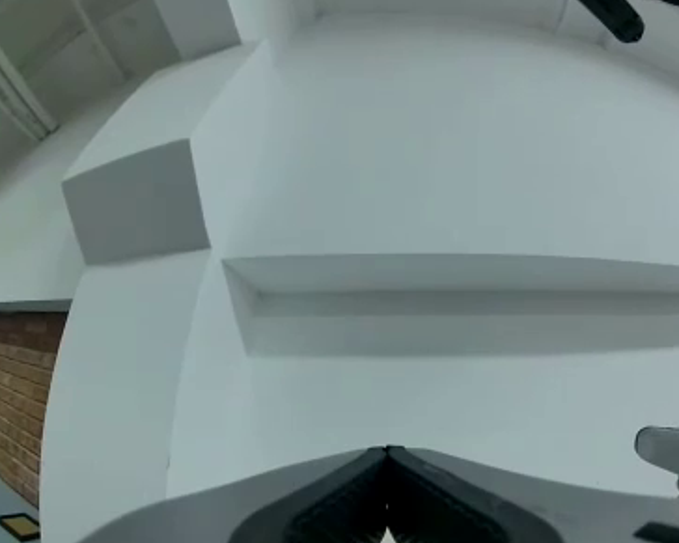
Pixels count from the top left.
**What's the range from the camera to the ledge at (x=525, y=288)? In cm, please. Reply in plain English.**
The z-distance from the camera to the ledge at (x=525, y=288) is 52.9 centimeters.

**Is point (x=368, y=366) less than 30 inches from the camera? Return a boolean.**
true

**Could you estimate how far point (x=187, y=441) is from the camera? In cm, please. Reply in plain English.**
The z-distance from the camera to point (x=187, y=441) is 37.3 centimeters.

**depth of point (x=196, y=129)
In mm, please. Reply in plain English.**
The range from the camera to point (x=196, y=129) is 465 millimeters.

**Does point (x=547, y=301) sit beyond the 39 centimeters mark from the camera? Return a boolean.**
true

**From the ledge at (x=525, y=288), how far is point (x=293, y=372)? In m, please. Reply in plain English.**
Measured point to point, the ledge at (x=525, y=288) and point (x=293, y=372) are 0.527 meters apart.

